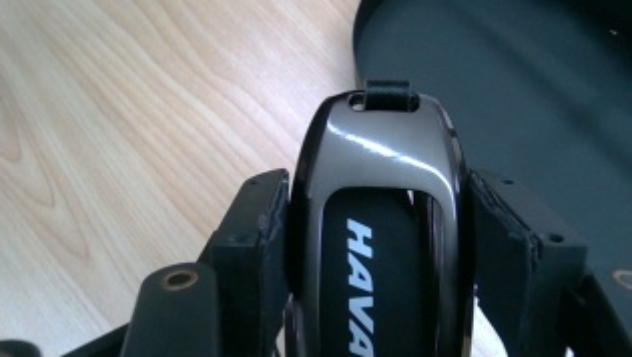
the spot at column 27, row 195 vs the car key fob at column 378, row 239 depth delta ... 17.9cm.
